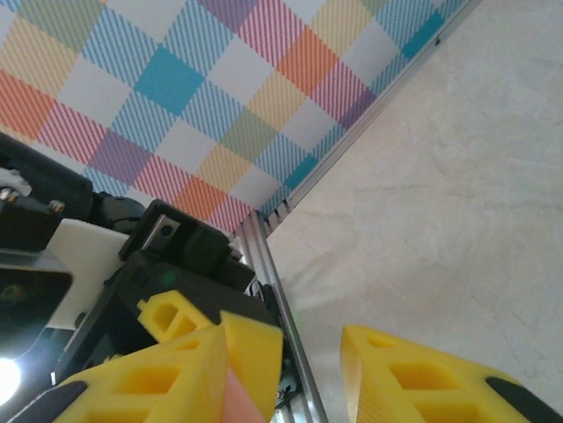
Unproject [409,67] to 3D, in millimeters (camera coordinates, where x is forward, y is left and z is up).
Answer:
(618, -238, 261)

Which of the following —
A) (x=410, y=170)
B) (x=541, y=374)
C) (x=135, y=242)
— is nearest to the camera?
(x=135, y=242)

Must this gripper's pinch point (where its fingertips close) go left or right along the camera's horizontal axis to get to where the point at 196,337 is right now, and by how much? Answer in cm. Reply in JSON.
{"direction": "left", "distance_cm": 2.1}

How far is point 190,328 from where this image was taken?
5.19 inches

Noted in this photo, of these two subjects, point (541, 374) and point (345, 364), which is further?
point (541, 374)

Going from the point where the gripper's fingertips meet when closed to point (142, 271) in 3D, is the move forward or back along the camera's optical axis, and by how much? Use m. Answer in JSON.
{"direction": "forward", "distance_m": 0.055}

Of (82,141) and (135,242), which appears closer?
(135,242)

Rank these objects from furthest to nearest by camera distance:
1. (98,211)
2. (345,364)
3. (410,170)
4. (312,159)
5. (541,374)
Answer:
(312,159) > (410,170) > (541,374) > (98,211) > (345,364)

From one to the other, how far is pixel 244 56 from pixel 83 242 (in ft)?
1.71

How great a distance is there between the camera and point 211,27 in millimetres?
554

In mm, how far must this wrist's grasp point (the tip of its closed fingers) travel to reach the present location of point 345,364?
17

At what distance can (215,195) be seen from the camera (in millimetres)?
739

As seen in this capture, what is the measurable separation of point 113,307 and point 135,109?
529 millimetres

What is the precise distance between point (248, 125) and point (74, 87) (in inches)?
11.73

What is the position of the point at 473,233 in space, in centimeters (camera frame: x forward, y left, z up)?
(38.5, -22.0, -2.4)

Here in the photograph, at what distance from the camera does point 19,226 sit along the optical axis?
122 millimetres

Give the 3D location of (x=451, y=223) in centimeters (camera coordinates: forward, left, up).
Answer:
(41.1, -20.8, -1.3)

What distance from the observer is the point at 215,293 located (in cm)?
14.3

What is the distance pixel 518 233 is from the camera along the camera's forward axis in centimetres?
35.1

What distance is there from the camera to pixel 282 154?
72.2 centimetres

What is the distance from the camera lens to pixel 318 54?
61.9 cm

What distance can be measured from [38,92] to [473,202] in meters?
0.66

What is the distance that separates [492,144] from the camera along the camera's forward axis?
41.5 cm

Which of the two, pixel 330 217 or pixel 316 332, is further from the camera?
pixel 330 217

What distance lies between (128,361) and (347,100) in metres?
0.69

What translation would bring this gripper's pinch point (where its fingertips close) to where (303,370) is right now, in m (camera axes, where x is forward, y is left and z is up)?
(0.390, -0.035, -0.186)

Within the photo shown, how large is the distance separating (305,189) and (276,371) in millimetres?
575
